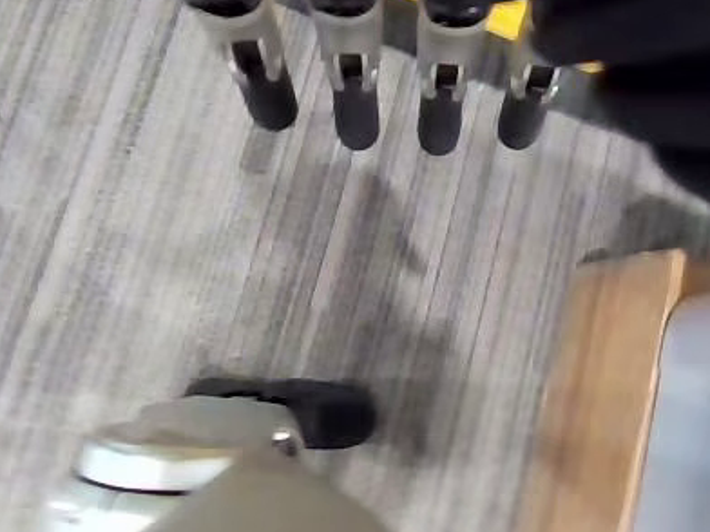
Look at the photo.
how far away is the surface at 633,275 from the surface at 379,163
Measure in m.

Roughly 0.290 metres.

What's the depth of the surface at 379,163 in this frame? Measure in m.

0.616 metres or so.

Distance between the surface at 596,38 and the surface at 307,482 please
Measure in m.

About 0.233 metres apart.

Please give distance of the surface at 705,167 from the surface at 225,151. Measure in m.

The distance is about 0.575 metres.

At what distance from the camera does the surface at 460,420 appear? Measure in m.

Depth: 0.617 metres.

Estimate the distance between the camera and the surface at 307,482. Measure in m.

The depth is 0.256 metres.

